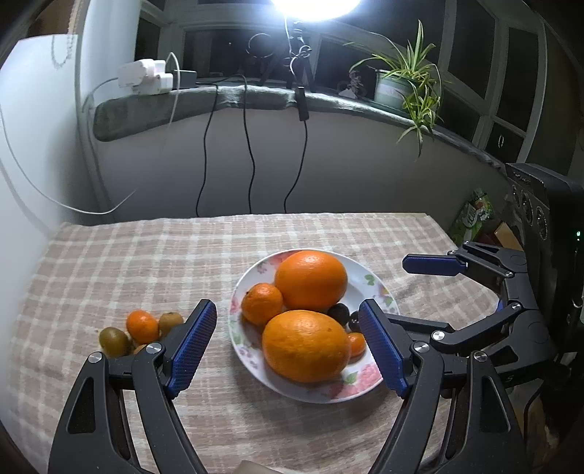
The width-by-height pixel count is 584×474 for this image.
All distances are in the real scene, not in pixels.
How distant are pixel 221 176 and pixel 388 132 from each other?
1.292 ft

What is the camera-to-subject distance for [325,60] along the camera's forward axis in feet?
2.829

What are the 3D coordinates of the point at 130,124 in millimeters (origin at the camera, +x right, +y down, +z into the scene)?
(-313, -235, 320)

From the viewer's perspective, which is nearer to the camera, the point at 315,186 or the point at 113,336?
the point at 113,336

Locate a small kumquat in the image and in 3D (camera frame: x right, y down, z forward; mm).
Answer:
(357,345), at (67, 100, 194)

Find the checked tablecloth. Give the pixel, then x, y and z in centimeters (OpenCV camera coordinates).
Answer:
(146,255), at (-19.5, 1.9, 26.7)

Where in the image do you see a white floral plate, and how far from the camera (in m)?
(365, 379), 0.164 m

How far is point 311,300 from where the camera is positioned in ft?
0.673

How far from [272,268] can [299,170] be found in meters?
0.272

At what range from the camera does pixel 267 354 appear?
0.517ft

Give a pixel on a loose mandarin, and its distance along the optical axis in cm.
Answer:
[142,326], 17.2 cm

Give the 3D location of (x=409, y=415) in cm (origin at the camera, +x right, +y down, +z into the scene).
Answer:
(3.4, 4.9, 4.2)

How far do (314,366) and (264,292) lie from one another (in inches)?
3.06

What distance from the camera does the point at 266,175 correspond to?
1.525 feet

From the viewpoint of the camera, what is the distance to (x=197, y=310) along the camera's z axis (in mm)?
102

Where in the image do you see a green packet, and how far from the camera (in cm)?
(475, 215), 61.6 cm

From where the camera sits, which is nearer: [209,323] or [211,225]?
[209,323]

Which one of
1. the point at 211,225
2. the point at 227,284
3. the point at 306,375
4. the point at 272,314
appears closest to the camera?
the point at 306,375

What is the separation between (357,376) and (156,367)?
171 millimetres

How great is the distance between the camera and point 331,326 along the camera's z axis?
0.159 metres

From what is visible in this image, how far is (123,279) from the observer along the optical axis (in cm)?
23.2

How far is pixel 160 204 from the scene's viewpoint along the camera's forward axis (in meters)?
0.455

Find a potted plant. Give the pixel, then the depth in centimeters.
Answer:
(402, 84), 39.5 centimeters
